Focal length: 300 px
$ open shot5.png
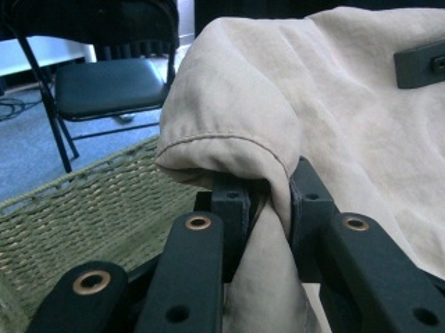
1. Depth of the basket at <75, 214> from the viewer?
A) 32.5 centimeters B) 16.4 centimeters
A
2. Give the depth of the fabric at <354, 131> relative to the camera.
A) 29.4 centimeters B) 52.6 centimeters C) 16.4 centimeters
C
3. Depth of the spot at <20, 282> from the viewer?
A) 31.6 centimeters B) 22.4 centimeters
A
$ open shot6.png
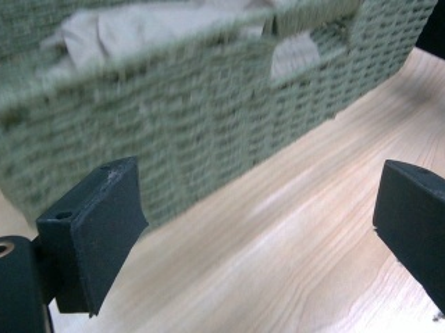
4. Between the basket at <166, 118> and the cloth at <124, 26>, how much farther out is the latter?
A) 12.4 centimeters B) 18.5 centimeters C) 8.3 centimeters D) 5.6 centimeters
B
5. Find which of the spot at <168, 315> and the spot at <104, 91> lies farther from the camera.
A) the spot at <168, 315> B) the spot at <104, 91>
A
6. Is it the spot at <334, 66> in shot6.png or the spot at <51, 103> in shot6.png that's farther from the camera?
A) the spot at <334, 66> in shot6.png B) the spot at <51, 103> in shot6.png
A
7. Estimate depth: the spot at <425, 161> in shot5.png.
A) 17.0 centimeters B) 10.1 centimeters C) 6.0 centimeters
A
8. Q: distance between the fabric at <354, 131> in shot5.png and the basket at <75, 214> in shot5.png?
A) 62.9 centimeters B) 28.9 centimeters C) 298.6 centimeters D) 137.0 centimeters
B
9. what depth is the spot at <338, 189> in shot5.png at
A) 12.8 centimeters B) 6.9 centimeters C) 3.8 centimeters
A
